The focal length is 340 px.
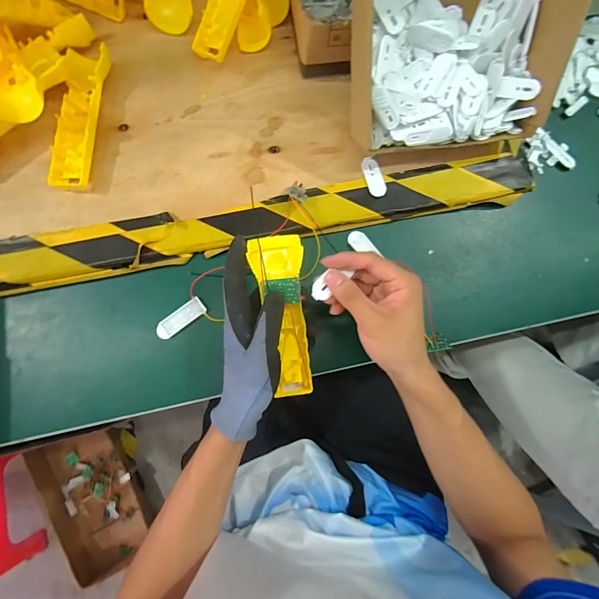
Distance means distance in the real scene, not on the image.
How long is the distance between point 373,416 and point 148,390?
0.925 ft

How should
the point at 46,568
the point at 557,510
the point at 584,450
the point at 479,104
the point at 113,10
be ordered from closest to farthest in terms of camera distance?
the point at 479,104
the point at 113,10
the point at 584,450
the point at 46,568
the point at 557,510

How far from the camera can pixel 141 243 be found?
0.379 meters

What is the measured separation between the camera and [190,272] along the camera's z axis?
1.302 ft

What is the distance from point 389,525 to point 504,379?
1.121ft

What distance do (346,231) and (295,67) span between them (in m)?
0.212

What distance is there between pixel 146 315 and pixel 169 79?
0.927 ft

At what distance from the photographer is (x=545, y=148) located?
0.436 metres

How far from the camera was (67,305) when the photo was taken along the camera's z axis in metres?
0.387

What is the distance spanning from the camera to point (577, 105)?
44.5cm

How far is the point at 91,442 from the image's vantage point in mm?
1039

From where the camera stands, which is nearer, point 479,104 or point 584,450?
point 479,104

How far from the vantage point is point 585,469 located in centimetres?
54.8

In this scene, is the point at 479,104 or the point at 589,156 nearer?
the point at 479,104

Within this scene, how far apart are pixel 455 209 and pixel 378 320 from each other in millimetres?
210

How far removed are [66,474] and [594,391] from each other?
132.2cm

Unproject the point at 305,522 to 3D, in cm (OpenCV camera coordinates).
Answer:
(0.6, 24.7, 38.2)

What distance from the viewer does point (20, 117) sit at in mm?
346

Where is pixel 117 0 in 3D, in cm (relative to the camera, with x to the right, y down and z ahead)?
(-21.3, -35.1, 40.4)

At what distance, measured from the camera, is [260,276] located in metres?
0.330

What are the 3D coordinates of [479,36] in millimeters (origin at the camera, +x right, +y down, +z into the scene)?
(188, -275, 360)

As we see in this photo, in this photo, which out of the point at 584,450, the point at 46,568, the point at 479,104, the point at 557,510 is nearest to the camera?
the point at 479,104
